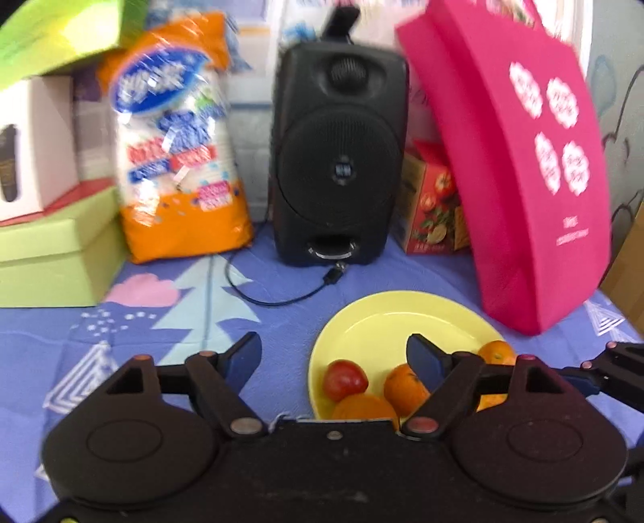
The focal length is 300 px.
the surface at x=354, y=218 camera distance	28.9 centimetres
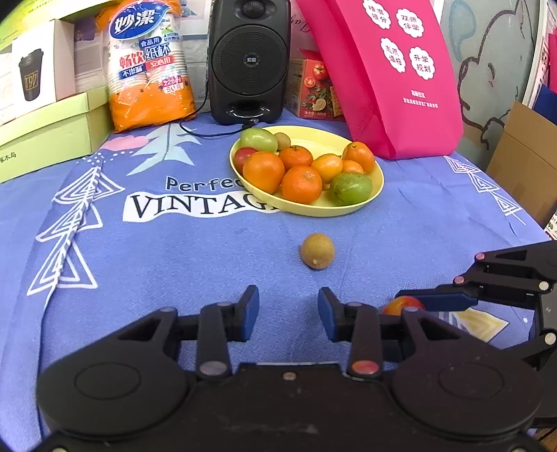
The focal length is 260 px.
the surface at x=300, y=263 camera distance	19.8 centimetres
